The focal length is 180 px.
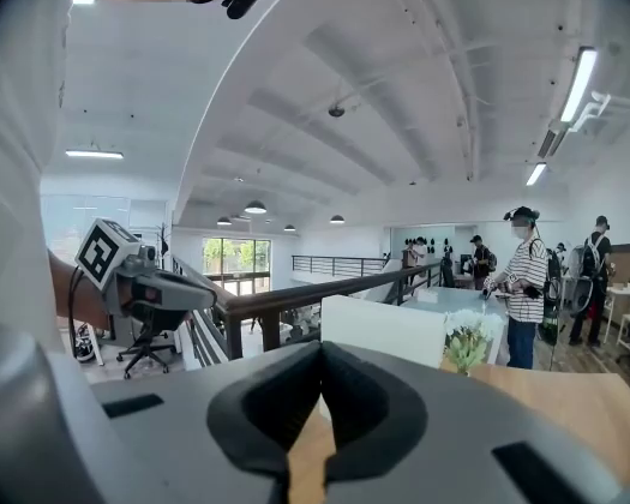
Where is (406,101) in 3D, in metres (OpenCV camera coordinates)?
(1.486, -2.519, 2.283)

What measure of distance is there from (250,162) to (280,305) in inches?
192.63

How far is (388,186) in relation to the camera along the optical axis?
609.2 centimetres

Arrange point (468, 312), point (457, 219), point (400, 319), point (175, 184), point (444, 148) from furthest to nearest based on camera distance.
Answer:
point (457, 219) > point (175, 184) > point (444, 148) > point (468, 312) > point (400, 319)

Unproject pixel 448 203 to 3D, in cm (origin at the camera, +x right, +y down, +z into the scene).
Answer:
(424.7, -157.7, 486.8)

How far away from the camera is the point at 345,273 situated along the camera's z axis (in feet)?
21.56

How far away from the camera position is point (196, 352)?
1425mm

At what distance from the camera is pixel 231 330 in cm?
55.0

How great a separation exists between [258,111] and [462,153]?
452.2 centimetres

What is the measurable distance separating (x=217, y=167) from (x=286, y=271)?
435.6 cm

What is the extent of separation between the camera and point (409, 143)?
339.0 centimetres

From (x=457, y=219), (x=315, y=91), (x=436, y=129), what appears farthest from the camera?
(x=457, y=219)

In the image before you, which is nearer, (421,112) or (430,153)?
(421,112)

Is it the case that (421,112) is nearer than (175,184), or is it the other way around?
(421,112)

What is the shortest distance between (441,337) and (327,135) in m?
4.29

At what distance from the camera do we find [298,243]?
730.6cm

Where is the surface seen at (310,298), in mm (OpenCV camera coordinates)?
(-22, 201, 770)

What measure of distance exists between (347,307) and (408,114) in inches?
150.01

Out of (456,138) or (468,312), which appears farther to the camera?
(456,138)

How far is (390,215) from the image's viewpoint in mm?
6042

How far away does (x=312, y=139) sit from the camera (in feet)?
12.36

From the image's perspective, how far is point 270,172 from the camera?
528.2 cm

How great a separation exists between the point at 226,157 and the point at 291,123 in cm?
210.9
